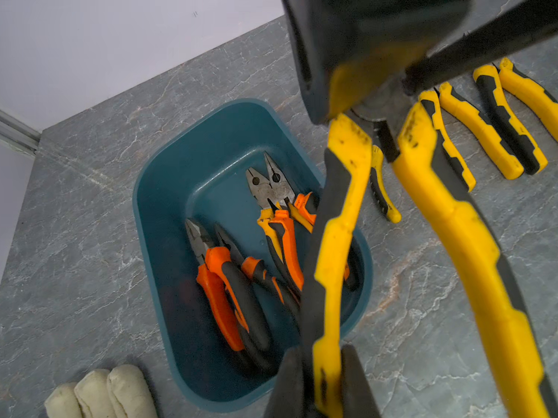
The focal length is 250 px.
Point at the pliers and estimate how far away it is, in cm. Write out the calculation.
Pixel: (241, 322)
Endpoints: (194, 220), (266, 373)
Size in the image = √((266 − 194)² + (373 − 220)²) = 169 px
True size ≈ 15.8 cm
Depth = focal length × true size ÷ size in the image = 250 × 15.8 ÷ 169 = 23.4 cm
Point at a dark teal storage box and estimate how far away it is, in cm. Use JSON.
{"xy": [192, 177], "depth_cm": 29.9}
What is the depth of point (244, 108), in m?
0.265
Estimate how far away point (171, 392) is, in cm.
23.9
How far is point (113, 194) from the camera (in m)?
0.358
